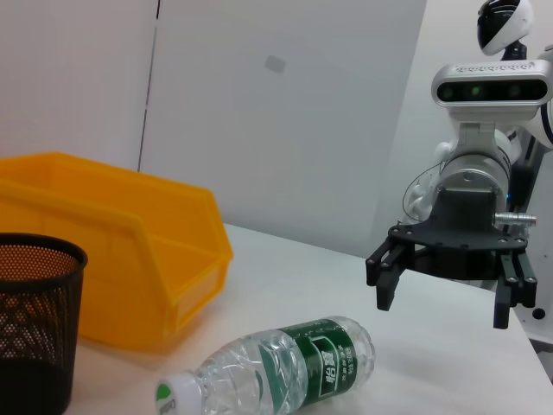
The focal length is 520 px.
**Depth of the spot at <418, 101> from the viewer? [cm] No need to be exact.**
236 centimetres

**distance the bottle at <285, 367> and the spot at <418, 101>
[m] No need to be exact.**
2.17 metres

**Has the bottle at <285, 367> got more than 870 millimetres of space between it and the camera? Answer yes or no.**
no

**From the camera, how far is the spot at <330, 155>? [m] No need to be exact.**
0.84 metres

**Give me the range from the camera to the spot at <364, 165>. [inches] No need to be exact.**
33 inches

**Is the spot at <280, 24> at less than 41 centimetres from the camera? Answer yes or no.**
no

